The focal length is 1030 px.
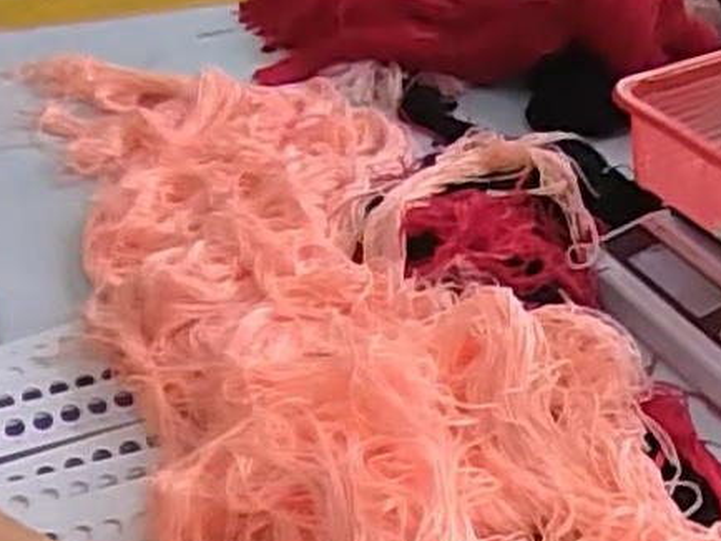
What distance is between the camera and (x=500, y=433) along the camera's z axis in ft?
1.524

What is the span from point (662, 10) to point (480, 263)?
332mm

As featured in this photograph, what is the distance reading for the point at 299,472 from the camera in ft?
1.433

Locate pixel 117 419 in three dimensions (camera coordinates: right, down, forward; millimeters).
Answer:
(-124, 77, 532)

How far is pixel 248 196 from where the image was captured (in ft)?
2.108

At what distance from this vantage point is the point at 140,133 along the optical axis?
0.734m

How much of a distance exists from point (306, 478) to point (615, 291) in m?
0.244

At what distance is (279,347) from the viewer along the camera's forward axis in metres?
0.524

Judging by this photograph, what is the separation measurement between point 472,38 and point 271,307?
1.208 feet

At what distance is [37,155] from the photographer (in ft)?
2.446

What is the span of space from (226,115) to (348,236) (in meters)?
0.190

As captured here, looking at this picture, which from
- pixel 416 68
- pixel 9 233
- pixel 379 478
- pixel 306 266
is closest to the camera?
pixel 379 478

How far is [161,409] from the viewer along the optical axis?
0.520 metres

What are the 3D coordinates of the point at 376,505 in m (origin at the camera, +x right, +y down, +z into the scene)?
(0.007, 0.098, 0.422)

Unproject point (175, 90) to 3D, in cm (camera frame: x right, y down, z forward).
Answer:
(-13.6, -13.3, 78.3)

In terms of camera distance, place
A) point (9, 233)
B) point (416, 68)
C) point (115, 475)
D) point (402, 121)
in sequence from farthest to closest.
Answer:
point (416, 68), point (402, 121), point (9, 233), point (115, 475)

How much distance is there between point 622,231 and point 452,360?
203mm

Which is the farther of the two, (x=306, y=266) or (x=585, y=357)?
(x=306, y=266)

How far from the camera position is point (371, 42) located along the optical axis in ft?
2.769

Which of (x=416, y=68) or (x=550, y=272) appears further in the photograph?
(x=416, y=68)

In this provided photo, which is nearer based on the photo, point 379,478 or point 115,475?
point 379,478

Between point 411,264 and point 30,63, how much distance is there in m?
0.424

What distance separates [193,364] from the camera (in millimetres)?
520
